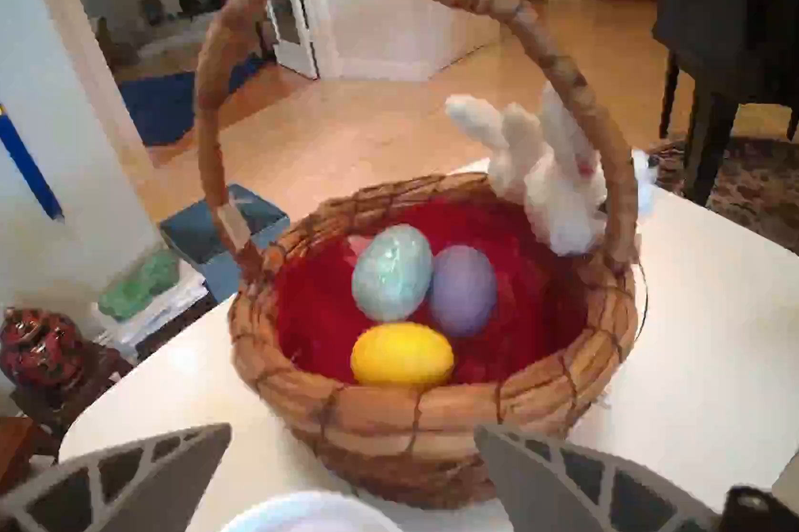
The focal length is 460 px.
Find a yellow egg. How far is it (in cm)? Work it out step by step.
Location: (401, 354)
Edge pixels: (351, 351), (454, 358)
Apparent span = √((454 − 351)² + (358 − 351)²) = 103 px
Actual span ≈ 5.2 cm
Distance from the camera = focal length × actual span ÷ apparent span = 460 × 5.2 ÷ 103 = 23.2 cm
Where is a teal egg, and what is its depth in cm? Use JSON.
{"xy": [392, 272], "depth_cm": 23.7}
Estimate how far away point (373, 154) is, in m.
2.391
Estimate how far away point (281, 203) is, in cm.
221.5
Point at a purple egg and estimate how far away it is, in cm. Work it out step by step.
Location: (463, 288)
Edge pixels: (456, 338), (470, 246)
Apparent span = √((470 − 456)² + (338 − 246)²) = 93 px
Actual span ≈ 5.2 cm
Distance from the camera = focal length × actual span ÷ apparent span = 460 × 5.2 ÷ 93 = 25.7 cm
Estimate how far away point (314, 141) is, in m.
2.654
